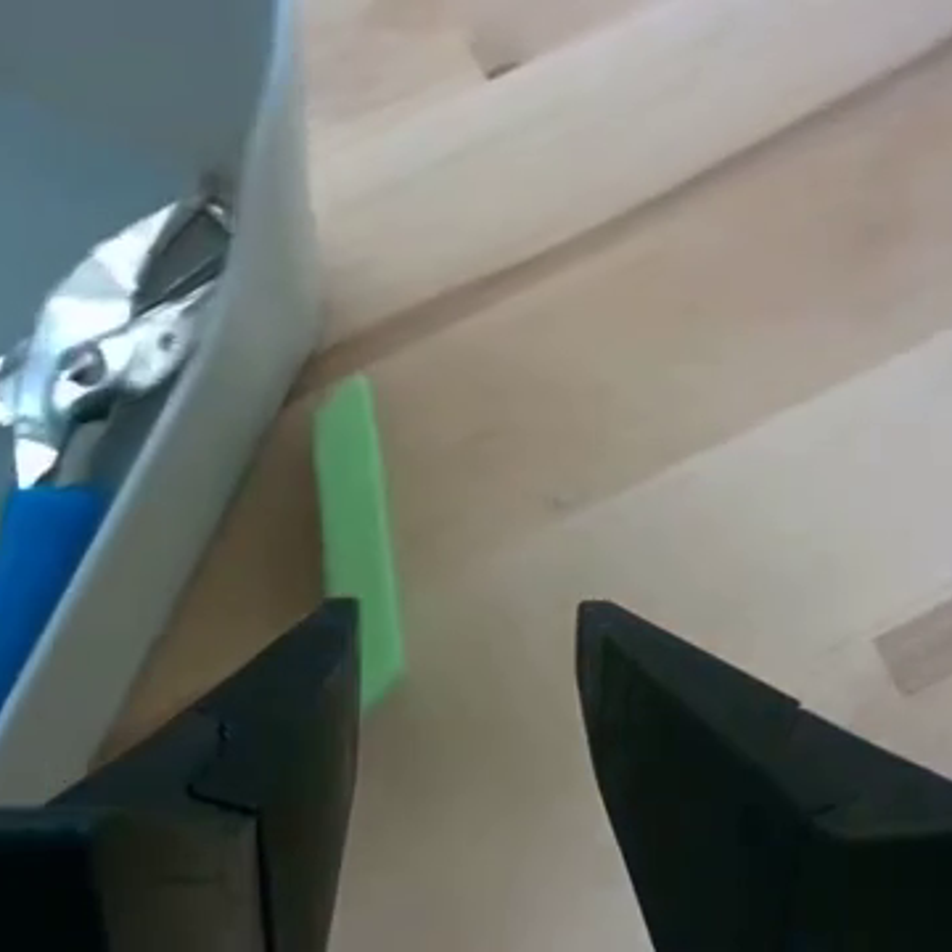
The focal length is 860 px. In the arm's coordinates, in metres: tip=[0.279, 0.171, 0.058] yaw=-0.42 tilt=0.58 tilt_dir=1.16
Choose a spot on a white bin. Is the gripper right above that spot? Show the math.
White bin: at (231, 397)
Where the gripper would land: (448, 652)
Error right in the image ≈ -0.036 m
Error up in the image ≈ 0.040 m
Image right, in the arm's axes = (cos(yaw), sin(yaw)) = (cos(-0.42), sin(-0.42)) = (0.913, -0.408)
Image up, in the arm's axes = (-sin(yaw), cos(yaw)) = (0.408, 0.913)
Move = error right × image right + error up × image up = -0.036 × (0.913, -0.408) + 0.040 × (0.408, 0.913) = (-0.017, 0.051) m
New position = tip + move = (0.279, 0.171) + (-0.017, 0.051) = (0.262, 0.222) m
Length of the move = √((-0.017)² + 0.051²) = 0.054 m
Lined up (within 0.02 m)? 0.054 ≥ 0.02, so no
